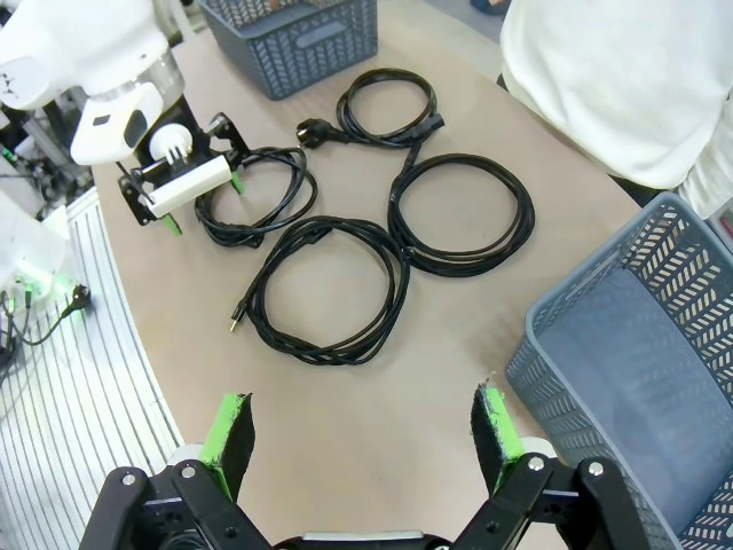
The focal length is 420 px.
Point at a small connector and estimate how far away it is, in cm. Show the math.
Pixel: (314, 131)
Edge pixels: (297, 134), (345, 134)
Span in the image = 345 - 297 = 48 px
True span ≈ 6.3 cm
Distance = focal length * true span / span in the image = 420 * 6.3 / 48 = 55.1 cm
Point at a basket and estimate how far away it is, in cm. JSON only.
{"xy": [620, 367], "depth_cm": 36.5}
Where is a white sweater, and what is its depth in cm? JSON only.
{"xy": [630, 77], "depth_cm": 36.1}
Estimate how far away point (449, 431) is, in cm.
36.6
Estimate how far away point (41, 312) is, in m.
0.63
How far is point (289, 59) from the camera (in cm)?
52.6
